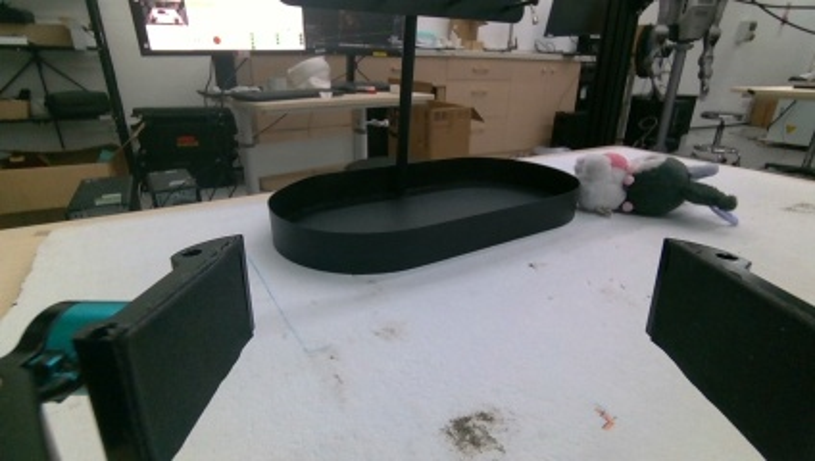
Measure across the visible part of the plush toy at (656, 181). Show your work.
Physical size ≈ 5.5 cm
Edges: (654, 216), (659, 156)
Size in pixels = √((659 - 654)² + (216 - 156)²) = 60 px
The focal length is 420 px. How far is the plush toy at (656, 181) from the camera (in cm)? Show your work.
Distance from the camera = focal length · physical size / size in pixels = 420 · 5.5 / 60 = 38.5 cm
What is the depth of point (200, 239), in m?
0.333
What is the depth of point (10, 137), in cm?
231.8
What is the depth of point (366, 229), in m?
0.353
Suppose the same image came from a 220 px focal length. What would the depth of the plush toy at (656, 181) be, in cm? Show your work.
Distance from the camera = focal length · physical size / size in pixels = 220 · 5.5 / 60 = 20.2 cm
